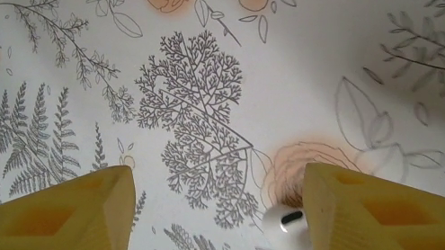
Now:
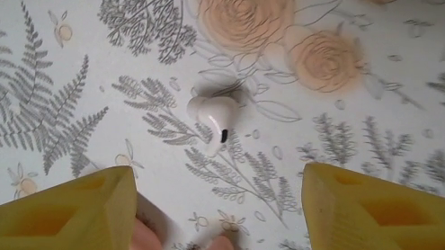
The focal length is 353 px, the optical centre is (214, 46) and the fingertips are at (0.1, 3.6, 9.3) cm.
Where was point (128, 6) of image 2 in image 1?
[191, 155]
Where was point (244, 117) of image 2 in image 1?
out of view
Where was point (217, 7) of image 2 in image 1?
[284, 183]
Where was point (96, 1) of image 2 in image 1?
[162, 141]
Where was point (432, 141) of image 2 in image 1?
out of view
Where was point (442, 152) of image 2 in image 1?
out of view
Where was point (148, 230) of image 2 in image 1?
out of view
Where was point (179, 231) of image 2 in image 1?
out of view
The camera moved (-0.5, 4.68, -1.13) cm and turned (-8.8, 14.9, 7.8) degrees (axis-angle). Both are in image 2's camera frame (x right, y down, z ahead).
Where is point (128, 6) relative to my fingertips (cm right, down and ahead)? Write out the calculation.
Match in image 1: (191, 155)
Lens distortion: small
With the camera's turn undone = (191, 155) rotated by (8.8, -14.9, -7.8) degrees = (110, 110)
Disparity in y = 110 - 6 = 104 px
Pixels from centre = 110 - 46 = 64 px
Depth = (focal length * move down - pixels from centre * move ahead) / disparity = (353 * 4.68 - 64 * (-1.13)) / 104 = (1652.04 - (-72.32)) / 104 = 1724.36 / 104 = 16.6 cm
Right of the camera = (x - centre x) * depth / focal length = (128 - 214) * 16.6 / 353 = -4.0 cm
Down from the camera = (y - centre y) * depth / focal length = (6 - 46) * 16.6 / 353 = -1.9 cm
From the fingertips = (right, down, depth) - fingertips = (-4.0, -1.9, 16.6) - (0.1, 3.6, 9.3) = (-4.1, -5.5, 7.3) cm
Between the fingers? no
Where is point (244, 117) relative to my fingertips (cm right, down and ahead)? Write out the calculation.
Match in image 1: out of view, so can't triangulate
Depth by eye ≈ 16.4 cm
Right of the camera = (x - centre x) * depth / focal length = (244 - 214) * 16.4 / 353 = 1.4 cm
Down from the camera = (y - centre y) * depth / focal length = (117 - 46) * 16.4 / 353 = 3.3 cm
From the fingertips = (right, down, depth) - fingertips = (1.4, 3.3, 16.4) - (0.1, 3.6, 9.3) = (1.3, -0.3, 7.1) cm
Between the fingers? no
